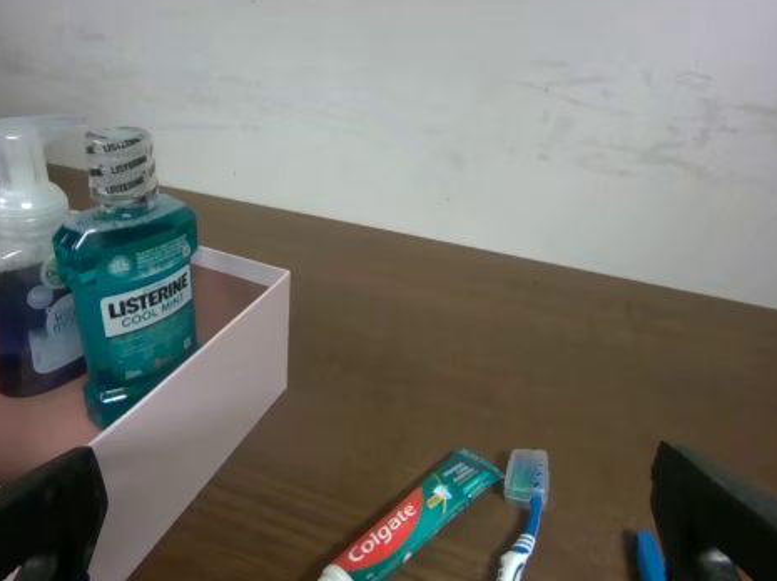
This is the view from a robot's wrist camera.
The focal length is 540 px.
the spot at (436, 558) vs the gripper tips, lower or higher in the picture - Lower.
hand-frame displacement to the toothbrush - Right 9.2 cm; down 16.3 cm; forward 16.3 cm.
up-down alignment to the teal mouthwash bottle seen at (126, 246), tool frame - Down 2.9 cm.
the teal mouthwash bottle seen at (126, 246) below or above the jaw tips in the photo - Above.
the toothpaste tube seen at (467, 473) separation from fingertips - 23.7 cm.
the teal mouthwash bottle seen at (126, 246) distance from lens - 27.6 cm.
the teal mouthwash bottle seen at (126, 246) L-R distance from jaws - Left 12.3 cm.
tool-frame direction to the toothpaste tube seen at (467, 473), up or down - Down.
